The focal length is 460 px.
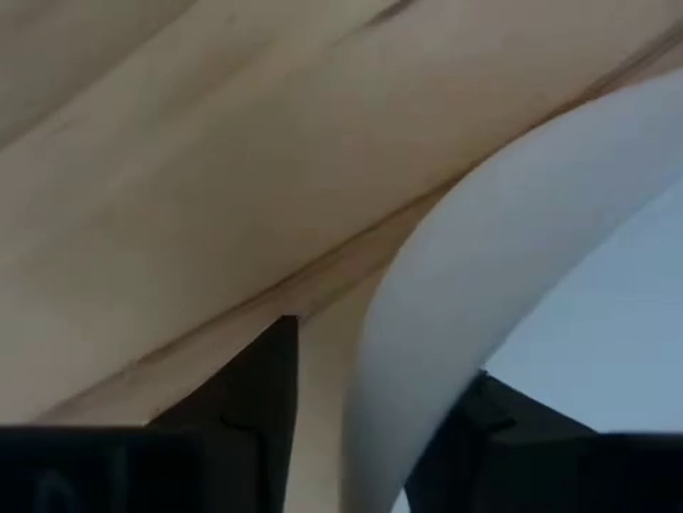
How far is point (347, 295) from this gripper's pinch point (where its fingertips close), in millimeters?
11

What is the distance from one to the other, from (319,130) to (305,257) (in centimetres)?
2.9

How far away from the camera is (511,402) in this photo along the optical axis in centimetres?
6.7

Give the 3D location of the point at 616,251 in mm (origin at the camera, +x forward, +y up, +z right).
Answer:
(115, 1, 65)

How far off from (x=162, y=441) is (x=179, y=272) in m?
0.073

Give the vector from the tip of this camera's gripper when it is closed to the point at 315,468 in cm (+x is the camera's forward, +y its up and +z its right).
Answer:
(2.1, -4.0, -0.8)

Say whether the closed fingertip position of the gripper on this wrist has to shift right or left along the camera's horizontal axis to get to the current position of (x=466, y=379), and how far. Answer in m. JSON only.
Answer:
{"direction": "right", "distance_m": 0.020}

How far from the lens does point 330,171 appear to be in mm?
101

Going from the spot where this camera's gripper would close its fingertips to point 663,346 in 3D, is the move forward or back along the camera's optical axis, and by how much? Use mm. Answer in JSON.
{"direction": "forward", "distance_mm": 20}

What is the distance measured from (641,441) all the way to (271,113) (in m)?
0.081

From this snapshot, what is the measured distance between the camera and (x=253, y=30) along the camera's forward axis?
88mm

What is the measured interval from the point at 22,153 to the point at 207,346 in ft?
0.189

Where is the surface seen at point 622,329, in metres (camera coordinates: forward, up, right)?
(0.125, -0.019, 0.072)

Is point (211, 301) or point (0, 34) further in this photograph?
point (211, 301)

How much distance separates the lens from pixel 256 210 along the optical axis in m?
0.101

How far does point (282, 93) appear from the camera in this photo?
0.093 metres

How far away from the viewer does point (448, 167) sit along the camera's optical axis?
107 mm

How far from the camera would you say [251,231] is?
0.102 meters

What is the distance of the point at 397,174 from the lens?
0.105 meters

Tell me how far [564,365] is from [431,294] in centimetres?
5.8

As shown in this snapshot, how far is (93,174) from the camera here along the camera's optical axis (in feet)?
0.296

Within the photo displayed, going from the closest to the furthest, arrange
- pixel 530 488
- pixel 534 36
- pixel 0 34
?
1. pixel 530 488
2. pixel 0 34
3. pixel 534 36

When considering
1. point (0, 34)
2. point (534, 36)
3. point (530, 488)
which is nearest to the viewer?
point (530, 488)

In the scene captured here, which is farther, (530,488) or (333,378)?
(333,378)

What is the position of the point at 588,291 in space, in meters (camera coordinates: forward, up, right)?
(0.118, -0.009, 0.060)

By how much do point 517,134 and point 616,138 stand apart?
0.77 inches
